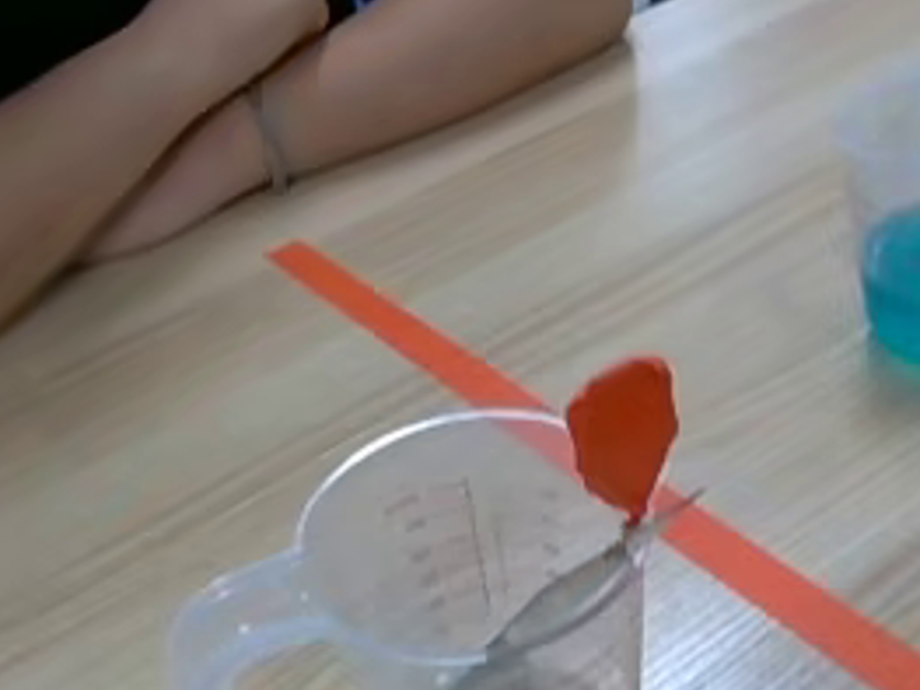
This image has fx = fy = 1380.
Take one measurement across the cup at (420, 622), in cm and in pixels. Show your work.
Actual span ≈ 12.2 cm
Endpoints: (173, 638), (641, 609)
Span in pixels = √((641 - 173)² + (638 - 609)²) = 469 px
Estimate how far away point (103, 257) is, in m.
0.678
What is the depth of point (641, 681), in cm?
41.8
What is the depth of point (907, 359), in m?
0.509
